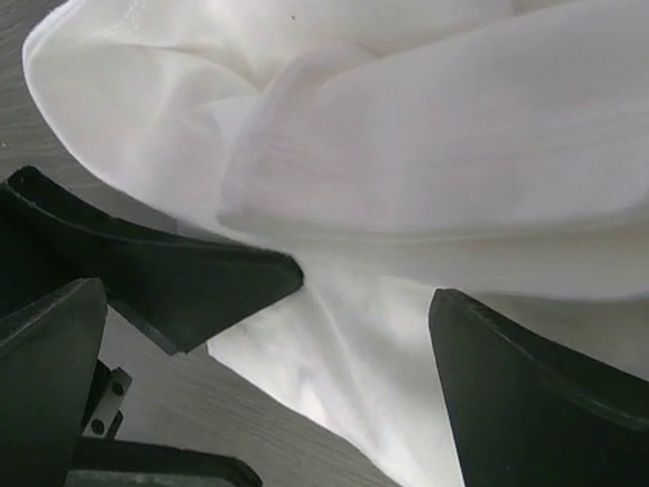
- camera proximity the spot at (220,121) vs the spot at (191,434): The spot at (220,121)
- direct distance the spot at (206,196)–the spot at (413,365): 7.7 cm
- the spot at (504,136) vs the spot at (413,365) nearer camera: The spot at (504,136)
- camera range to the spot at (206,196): 15.2 cm
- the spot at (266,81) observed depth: 16.8 cm
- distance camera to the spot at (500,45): 12.1 cm
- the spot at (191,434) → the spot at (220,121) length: 27.0 cm
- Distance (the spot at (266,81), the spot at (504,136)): 7.5 cm
